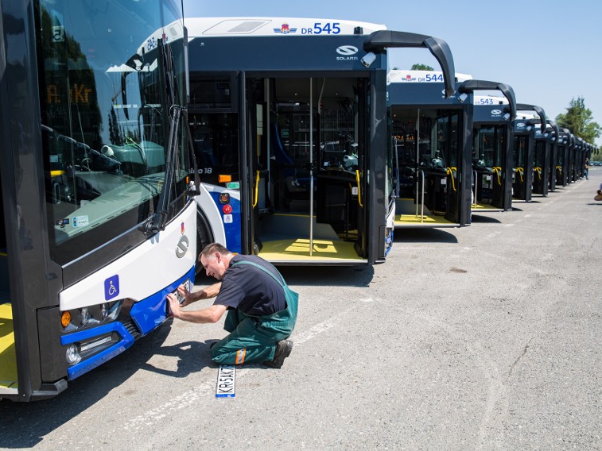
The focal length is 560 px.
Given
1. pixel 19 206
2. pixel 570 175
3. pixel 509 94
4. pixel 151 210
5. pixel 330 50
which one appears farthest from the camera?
pixel 570 175

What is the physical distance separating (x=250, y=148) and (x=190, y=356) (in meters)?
2.95

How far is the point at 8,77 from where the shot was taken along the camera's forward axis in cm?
289

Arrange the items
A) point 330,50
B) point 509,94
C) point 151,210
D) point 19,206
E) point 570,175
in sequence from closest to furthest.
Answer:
point 19,206, point 151,210, point 330,50, point 509,94, point 570,175

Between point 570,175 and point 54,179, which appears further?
point 570,175

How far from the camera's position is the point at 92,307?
342 cm

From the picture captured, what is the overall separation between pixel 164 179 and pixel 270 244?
4097 mm

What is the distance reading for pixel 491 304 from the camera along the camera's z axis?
656 centimetres

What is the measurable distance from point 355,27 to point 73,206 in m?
4.53

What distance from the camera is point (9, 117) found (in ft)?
9.56

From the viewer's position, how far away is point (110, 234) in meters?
3.54

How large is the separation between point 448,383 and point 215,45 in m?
4.67

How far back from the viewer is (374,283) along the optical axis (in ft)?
24.8

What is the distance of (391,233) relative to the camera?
26.8ft

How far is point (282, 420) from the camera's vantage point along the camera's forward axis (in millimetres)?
3683

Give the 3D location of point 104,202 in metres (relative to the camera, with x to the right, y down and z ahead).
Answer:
(-1.27, -0.15, 3.57)

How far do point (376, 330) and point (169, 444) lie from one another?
269 centimetres

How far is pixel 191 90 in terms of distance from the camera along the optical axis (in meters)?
6.78

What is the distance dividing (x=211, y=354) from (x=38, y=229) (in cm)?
205

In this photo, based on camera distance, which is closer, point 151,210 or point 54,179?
point 54,179

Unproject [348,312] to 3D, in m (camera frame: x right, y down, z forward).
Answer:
(0.53, 0.96, 6.16)

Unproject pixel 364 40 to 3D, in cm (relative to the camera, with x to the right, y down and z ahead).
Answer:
(76, -220, 662)

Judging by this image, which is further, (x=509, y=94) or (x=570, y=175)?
(x=570, y=175)
